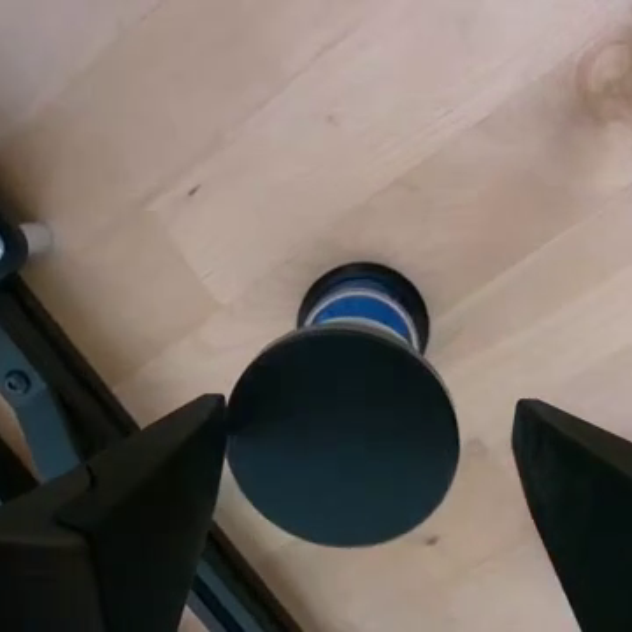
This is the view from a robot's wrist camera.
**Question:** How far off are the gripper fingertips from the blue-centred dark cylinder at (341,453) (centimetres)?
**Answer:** 0.9

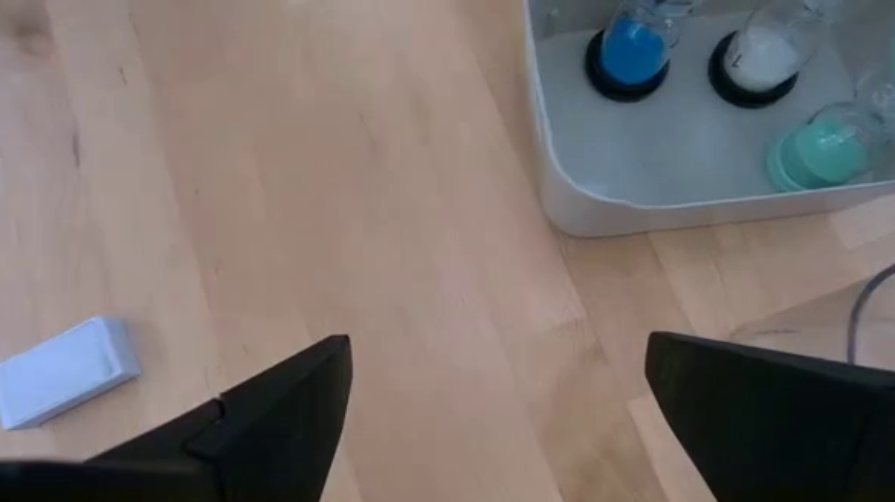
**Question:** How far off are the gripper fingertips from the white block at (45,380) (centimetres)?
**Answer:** 26.2

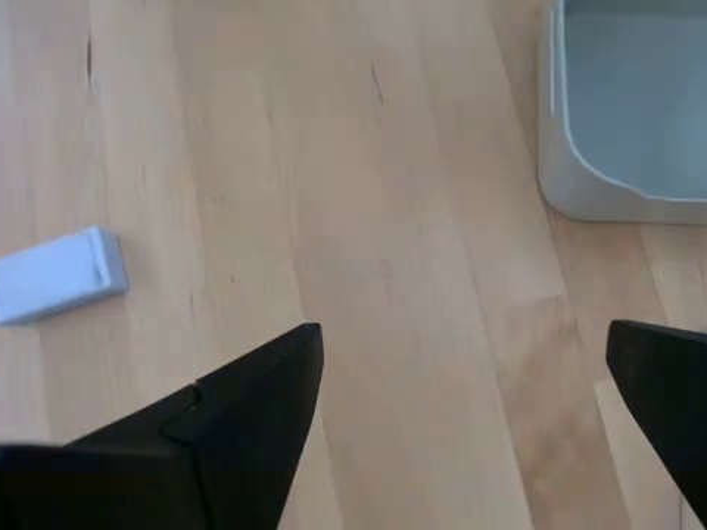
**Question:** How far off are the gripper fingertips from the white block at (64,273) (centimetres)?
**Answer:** 24.1

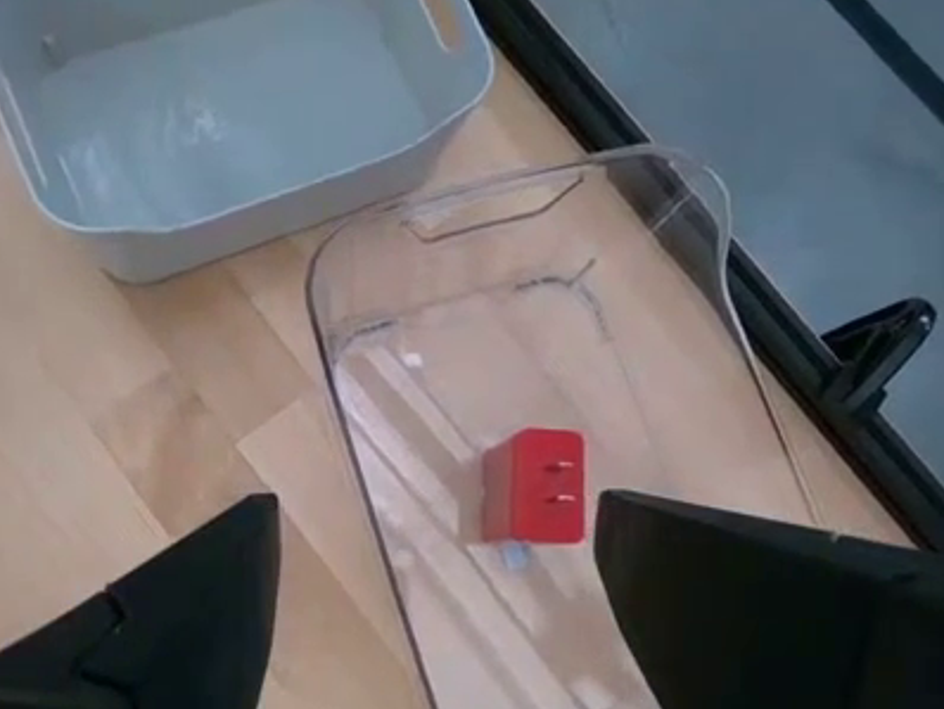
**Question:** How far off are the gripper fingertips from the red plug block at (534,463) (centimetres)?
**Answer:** 21.3

